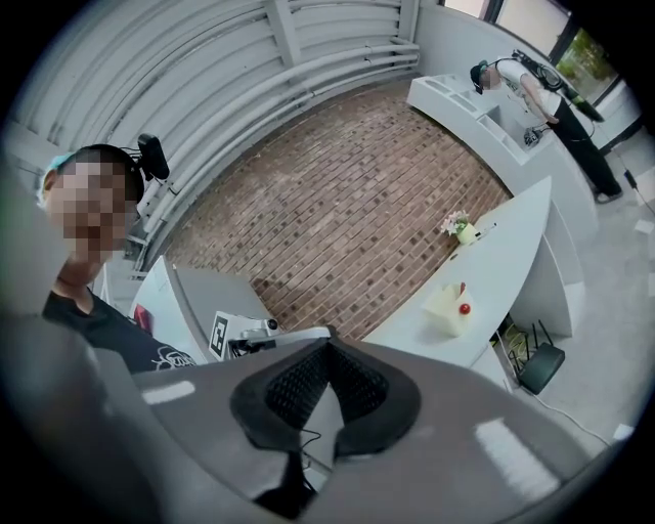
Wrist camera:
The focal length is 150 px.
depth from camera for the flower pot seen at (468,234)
Approximately 27.7 inches
